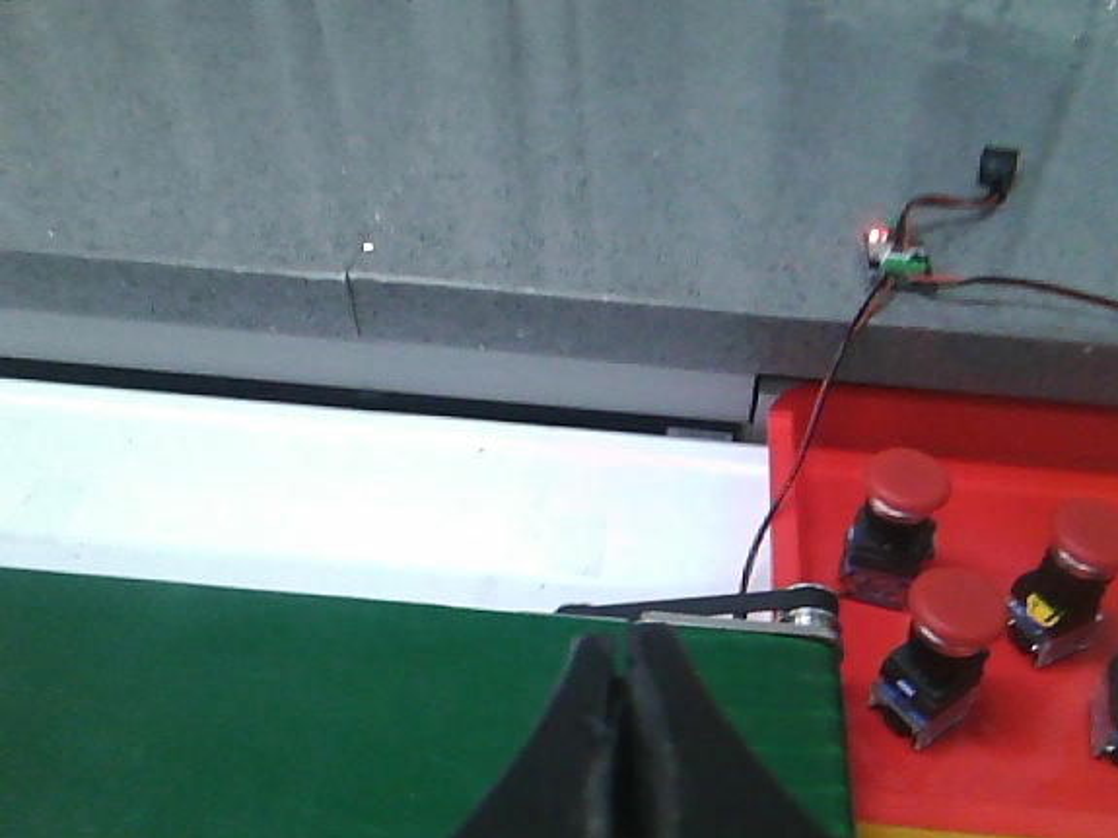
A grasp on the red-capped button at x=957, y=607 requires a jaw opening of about 3.6 cm.
